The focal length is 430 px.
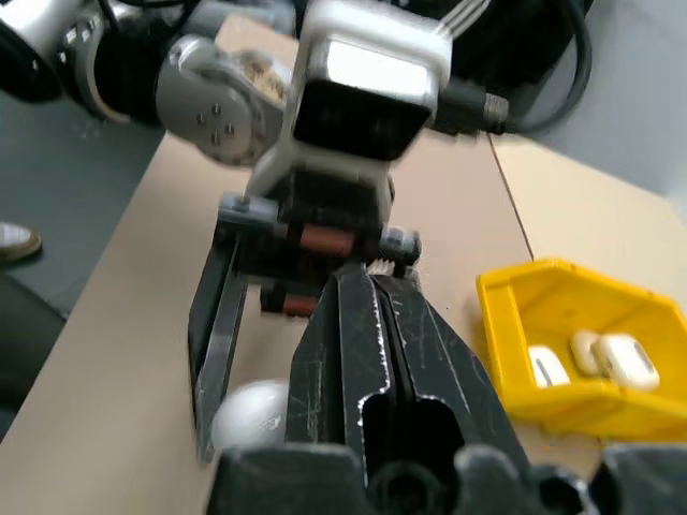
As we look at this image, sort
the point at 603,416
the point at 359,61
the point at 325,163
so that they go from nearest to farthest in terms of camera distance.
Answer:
the point at 359,61 < the point at 325,163 < the point at 603,416

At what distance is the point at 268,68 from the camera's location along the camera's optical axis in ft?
0.705

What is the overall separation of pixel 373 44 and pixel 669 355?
394 millimetres

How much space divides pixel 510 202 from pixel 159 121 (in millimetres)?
435

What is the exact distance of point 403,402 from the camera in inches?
2.37

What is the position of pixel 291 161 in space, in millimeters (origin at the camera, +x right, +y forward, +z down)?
(-17, 151, -34)

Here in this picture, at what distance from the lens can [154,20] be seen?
0.236 metres

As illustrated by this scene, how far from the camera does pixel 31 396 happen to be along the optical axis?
21.6 centimetres

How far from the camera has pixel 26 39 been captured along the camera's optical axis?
0.220m

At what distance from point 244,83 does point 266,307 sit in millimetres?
116

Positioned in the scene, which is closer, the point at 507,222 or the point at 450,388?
the point at 450,388

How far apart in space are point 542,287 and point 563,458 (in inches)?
5.17

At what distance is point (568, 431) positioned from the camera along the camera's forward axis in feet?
1.056

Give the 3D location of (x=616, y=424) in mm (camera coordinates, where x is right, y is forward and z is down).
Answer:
(198, 298, 120)

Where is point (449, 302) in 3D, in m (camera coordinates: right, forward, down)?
(0.099, 0.380, 0.041)

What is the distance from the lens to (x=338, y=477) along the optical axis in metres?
0.046

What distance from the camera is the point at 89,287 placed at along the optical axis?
0.265 meters

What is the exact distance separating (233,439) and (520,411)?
0.271 meters

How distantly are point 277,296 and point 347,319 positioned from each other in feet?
0.304

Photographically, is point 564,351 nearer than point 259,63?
No

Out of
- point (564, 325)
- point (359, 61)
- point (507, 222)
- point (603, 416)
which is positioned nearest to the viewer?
point (359, 61)

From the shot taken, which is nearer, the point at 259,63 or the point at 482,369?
the point at 482,369

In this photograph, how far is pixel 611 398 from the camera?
0.870ft
